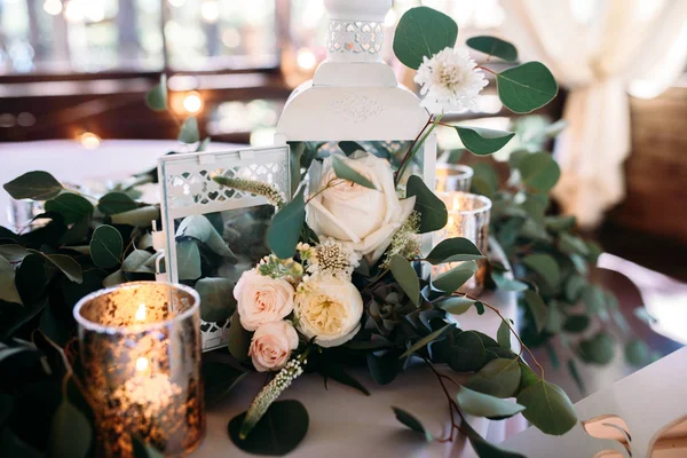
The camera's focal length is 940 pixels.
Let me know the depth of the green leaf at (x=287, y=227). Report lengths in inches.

23.9

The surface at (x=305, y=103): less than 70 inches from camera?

yes

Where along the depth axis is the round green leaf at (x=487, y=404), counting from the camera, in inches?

23.5

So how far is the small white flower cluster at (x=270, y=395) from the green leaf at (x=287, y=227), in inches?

4.3

